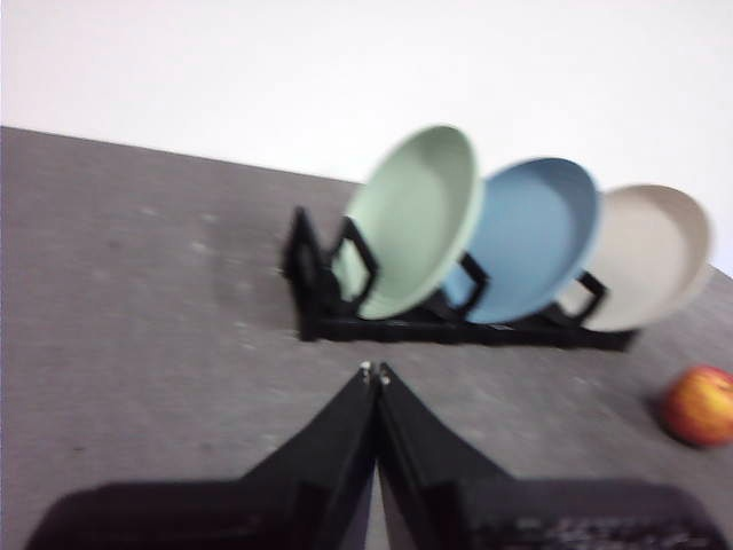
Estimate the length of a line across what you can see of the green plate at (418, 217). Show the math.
True span ~ 18.0 cm
Opposite edges: (352, 300), (469, 141)
Apparent span = sqrt((469 - 352)**2 + (300 - 141)**2) = 197 px
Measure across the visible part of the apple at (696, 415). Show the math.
True span ~ 7.2 cm
Opposite edges: (696, 366), (696, 444)
Apparent span = 444 - 366 = 78 px
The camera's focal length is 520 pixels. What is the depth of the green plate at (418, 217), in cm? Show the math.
Distance = focal length * true span / apparent span = 520 * 18.0 / 197 = 47.5 cm
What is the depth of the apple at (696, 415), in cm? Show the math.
Distance = focal length * true span / apparent span = 520 * 7.2 / 78 = 48.0 cm
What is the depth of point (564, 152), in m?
0.989
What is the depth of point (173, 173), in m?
0.700
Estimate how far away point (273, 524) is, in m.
0.052
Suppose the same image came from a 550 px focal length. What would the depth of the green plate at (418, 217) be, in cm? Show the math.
Distance = focal length * true span / apparent span = 550 * 18.0 / 197 = 50.3 cm
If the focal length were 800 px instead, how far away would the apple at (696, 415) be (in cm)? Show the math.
Distance = focal length * true span / apparent span = 800 * 7.2 / 78 = 73.8 cm
